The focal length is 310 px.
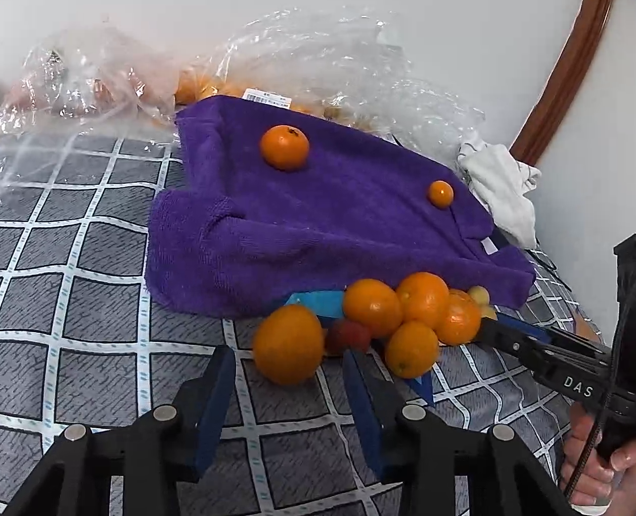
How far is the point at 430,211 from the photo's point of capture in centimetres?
34.3

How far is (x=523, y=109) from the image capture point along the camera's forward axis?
0.569m

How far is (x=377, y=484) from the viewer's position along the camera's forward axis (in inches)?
4.36

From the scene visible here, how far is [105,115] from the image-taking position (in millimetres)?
198

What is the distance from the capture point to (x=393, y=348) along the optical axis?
159mm

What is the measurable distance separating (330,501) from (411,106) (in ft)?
1.652

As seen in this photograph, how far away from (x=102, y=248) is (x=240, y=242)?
0.261 feet

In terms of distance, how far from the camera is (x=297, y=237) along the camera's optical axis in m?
0.154

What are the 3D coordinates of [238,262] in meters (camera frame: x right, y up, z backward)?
(-0.036, -0.002, -0.141)

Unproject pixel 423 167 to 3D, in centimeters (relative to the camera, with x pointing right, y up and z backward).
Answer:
(14.2, 12.1, -38.8)

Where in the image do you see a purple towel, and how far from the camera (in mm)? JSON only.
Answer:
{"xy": [320, 217], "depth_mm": 237}

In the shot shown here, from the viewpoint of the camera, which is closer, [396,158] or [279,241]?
[279,241]

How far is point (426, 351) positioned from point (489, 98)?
0.627 metres

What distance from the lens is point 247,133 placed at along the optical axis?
278 mm

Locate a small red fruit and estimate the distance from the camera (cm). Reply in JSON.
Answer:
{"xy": [348, 336], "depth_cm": 15.2}

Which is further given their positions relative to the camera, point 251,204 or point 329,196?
point 329,196

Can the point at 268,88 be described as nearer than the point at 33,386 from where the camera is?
No

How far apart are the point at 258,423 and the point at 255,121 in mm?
270

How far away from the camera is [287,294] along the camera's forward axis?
16.9cm

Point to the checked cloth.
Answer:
(17,278)
